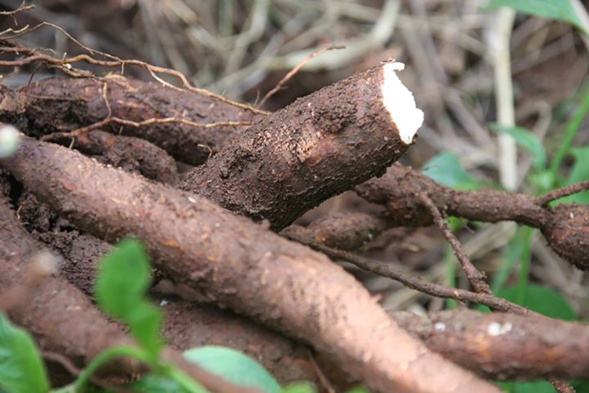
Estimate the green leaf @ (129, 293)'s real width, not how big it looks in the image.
Close to 2.6 cm.
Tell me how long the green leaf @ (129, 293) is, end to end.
About 5.5 cm, I think.
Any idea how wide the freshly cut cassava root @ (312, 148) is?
Probably around 6.2 cm.
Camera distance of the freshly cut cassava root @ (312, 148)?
Close to 57.2 cm.
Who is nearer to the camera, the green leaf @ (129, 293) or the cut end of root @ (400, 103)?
That would be the green leaf.
